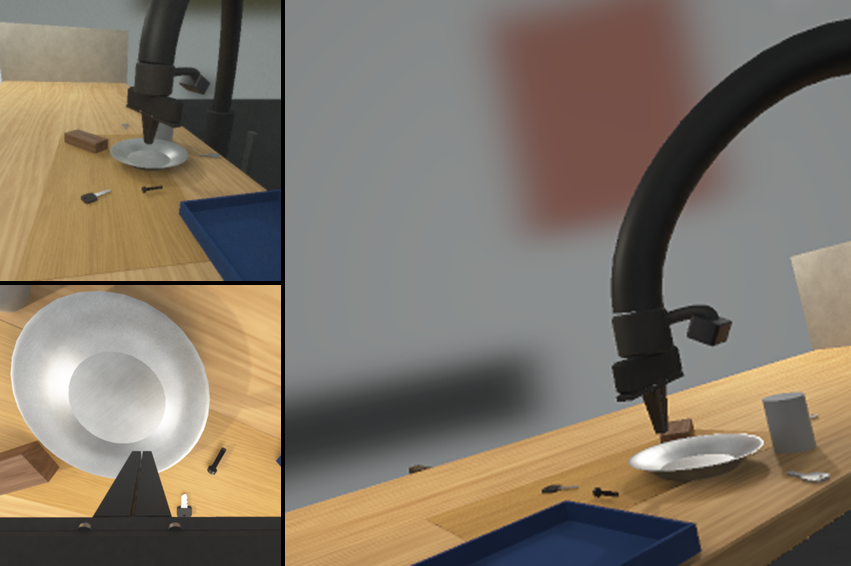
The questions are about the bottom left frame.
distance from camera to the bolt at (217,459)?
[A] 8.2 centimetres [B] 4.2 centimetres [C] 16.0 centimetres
C
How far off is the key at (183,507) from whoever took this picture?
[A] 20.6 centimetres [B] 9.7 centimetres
A
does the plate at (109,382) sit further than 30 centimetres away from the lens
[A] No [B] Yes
A
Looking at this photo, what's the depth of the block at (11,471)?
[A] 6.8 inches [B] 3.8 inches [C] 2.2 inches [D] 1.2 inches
A
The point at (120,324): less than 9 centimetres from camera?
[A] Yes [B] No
B
